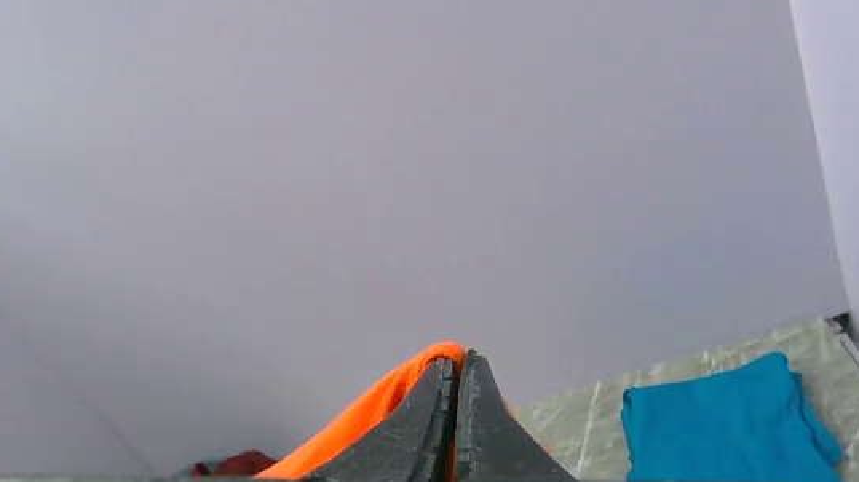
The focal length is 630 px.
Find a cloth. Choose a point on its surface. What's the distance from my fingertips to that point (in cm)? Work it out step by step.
Where the fingertips would meet: pixel (459, 368), depth ≈ 14.9 cm
Cloth: pixel (730, 428), depth ≈ 73.7 cm
Ahead = object depth − fingertip depth = 73.7 − 14.9 = 58.8 cm
Right of the fingertips ≈ 29.8 cm
Down from the fingertips ≈ 14.4 cm
Total distance = √(ahead² + right² + down²) = √(58.8² + 29.8² + 14.4²) = 67.5 cm
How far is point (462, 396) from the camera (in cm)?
11.3
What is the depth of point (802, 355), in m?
0.826
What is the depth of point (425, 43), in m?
0.724
